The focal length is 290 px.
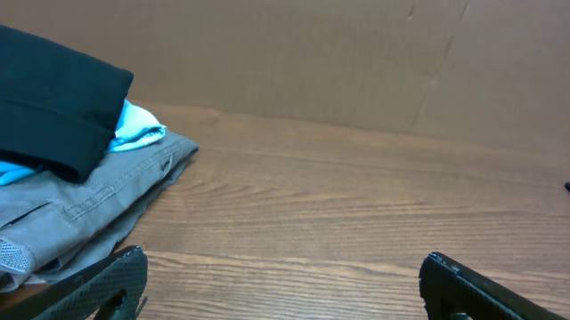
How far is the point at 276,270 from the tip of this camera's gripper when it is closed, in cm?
21.1

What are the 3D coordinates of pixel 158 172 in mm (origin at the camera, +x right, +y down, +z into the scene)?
(-142, 12, 322)

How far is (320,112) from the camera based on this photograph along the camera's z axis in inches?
24.49

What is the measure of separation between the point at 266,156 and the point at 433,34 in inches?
15.46

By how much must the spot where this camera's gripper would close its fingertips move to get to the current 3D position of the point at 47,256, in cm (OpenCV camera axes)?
(-16.3, 3.2, 10.1)

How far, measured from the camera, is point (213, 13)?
0.501 metres

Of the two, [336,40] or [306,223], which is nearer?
[306,223]

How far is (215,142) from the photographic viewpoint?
486 millimetres

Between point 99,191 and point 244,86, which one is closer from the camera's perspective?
point 99,191

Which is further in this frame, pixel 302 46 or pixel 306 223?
pixel 302 46

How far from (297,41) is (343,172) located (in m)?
0.258

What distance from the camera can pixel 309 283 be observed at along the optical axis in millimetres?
286

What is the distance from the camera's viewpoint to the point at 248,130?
545 millimetres

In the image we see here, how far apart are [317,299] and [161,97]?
49.3 centimetres

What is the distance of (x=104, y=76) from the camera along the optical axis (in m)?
0.324

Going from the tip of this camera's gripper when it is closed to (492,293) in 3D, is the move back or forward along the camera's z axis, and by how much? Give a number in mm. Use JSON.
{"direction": "back", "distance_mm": 30}

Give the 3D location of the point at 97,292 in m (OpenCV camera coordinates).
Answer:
(-0.047, 0.032, 0.071)

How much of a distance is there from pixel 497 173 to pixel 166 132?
611 mm

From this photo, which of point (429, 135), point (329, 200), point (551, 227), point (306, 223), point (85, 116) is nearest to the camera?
point (85, 116)

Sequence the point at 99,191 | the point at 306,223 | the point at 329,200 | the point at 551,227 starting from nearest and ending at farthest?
the point at 99,191, the point at 306,223, the point at 329,200, the point at 551,227

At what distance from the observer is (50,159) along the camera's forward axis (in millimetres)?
240

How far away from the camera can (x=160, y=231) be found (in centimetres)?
30.9

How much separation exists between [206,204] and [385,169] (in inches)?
12.30

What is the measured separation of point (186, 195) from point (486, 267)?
377 millimetres

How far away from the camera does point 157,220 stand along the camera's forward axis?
320 millimetres

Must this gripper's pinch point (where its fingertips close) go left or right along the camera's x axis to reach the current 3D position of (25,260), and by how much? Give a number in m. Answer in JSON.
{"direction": "left", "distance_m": 0.166}

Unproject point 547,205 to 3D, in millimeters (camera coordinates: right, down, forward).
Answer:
(449, 77, 492)
